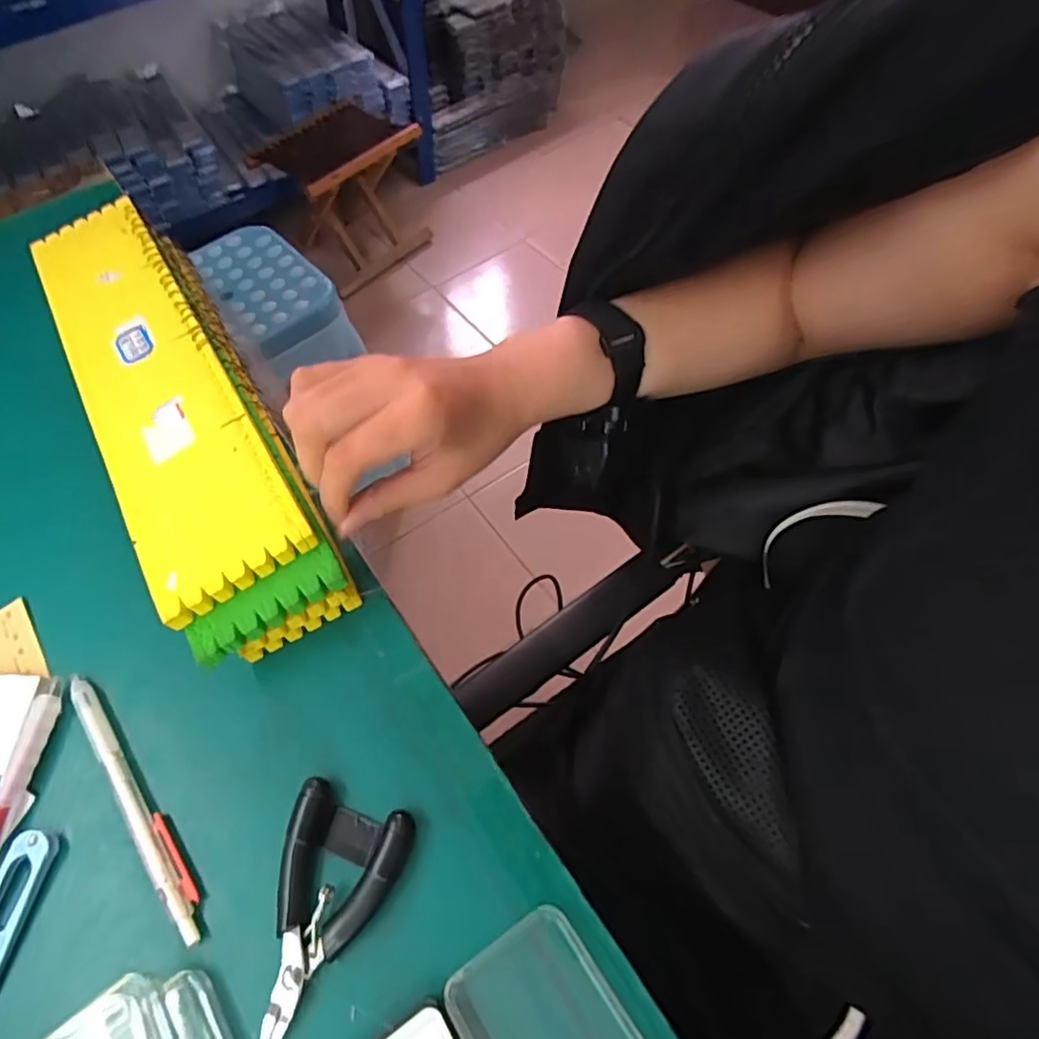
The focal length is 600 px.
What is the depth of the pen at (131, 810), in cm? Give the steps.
Edge pixels: (71, 678), (199, 940)
True size across the line of sight ≈ 13.6 cm
Size in pixels = √((199 - 71)² + (940 - 678)²) = 292 px
Depth = focal length × true size / size in pixels = 600 × 13.6 / 292 = 27.9 cm
